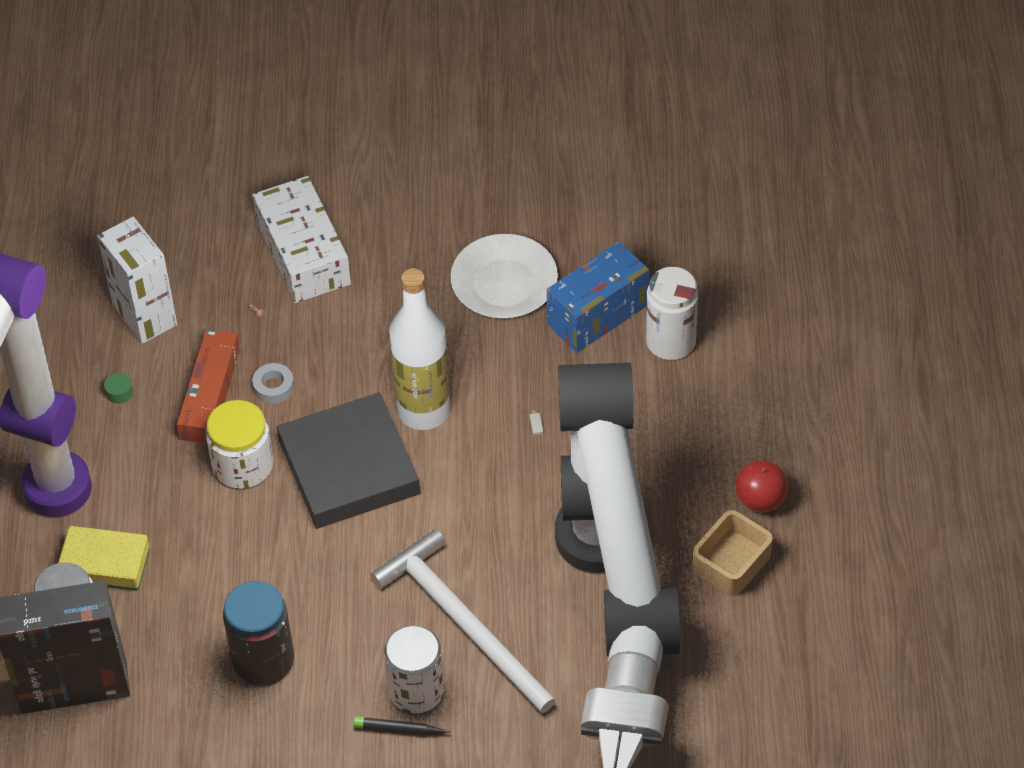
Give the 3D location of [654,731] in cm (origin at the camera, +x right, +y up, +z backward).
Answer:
(18.1, -44.2, -369.8)

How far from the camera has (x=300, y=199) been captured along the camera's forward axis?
426.5 cm

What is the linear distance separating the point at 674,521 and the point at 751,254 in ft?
1.586

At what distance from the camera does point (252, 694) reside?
3.855 m

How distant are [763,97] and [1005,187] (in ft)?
1.303

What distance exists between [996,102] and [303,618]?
4.470 feet

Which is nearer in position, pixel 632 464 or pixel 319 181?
pixel 632 464

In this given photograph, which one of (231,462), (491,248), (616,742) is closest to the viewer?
(616,742)

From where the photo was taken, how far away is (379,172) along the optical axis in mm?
4379

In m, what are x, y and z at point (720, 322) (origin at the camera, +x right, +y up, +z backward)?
(0.301, 0.089, -4.198)

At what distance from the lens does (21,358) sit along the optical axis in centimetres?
376.2

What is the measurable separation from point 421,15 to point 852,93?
687 millimetres

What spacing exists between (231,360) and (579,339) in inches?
19.58

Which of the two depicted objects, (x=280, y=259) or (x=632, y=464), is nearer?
(x=632, y=464)

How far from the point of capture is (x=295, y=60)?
14.817ft

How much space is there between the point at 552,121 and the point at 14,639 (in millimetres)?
1244

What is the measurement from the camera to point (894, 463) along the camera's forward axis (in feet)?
13.278

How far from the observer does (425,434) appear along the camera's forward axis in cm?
409.5

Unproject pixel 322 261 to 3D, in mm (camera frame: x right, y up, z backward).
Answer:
(-274, 177, -4196)

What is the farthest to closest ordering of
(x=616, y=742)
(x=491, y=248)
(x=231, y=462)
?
1. (x=491, y=248)
2. (x=231, y=462)
3. (x=616, y=742)

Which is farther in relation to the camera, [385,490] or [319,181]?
[319,181]

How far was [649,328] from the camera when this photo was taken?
13.539 ft

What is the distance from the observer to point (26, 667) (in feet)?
12.320
